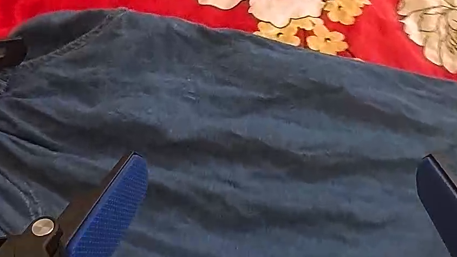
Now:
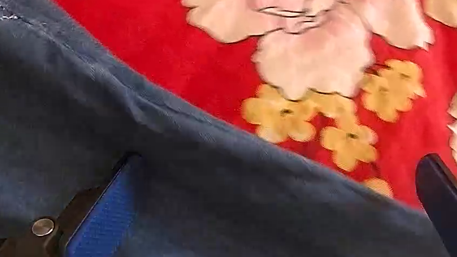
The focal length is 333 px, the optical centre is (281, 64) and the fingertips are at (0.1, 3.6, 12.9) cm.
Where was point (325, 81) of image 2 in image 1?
[299, 12]
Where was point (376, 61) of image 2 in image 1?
out of view
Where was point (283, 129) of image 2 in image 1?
[280, 43]
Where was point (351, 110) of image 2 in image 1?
[321, 23]
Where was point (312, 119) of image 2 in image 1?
[297, 33]
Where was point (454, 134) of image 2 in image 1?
[406, 24]
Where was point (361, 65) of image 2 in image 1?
out of view
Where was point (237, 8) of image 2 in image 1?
out of view
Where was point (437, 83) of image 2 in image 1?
out of view
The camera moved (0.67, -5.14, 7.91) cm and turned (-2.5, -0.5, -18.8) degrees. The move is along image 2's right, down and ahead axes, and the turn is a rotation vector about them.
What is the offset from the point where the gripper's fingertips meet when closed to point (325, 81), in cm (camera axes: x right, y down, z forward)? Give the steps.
In image 1: (299, 12)
Lens distortion: small
Corrected for the turn = (299, 12) rotated by (2.5, 0.5, 18.8) degrees = (320, 6)
Shift in y = 6 - 81 = -75 px
Pixels from centre = 6 - 64 = -58 px
Depth = (focal length · move down - pixels from centre · move ahead) / shift = (333 · (-5.14) - (-58) · 7.91) / (-75) = (-1711.62 - (-458.78)) / (-75) = -1252.84 / (-75) = 16.7 cm
Right of the camera = (x - centre x) · depth / focal length = (325 - 281) · 16.7 / 333 = 2.2 cm
Down from the camera = (y - centre y) · depth / focal length = (81 - 64) · 16.7 / 333 = 0.9 cm
Offset = (right, down, depth) - fingertips = (2.2, 0.9, 16.7) - (0.1, 3.6, 12.9) = (2.1, -2.7, 3.8) cm
Between the fingers? no
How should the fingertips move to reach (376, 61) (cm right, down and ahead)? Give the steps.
In image 1: out of view, so can't triangulate
Estimated depth ≈ 18.0 cm
Right of the camera = (x - centre x) · depth / focal length = (376 - 281) · 18.0 / 333 = 5.1 cm
Down from the camera = (y - centre y) · depth / focal length = (61 - 64) · 18.0 / 333 = -0.2 cm
Offset = (right, down, depth) - fingertips = (5.1, -0.2, 18.0) - (0.1, 3.6, 12.9) = (5.0, -3.8, 5.1) cm
Between the fingers? no
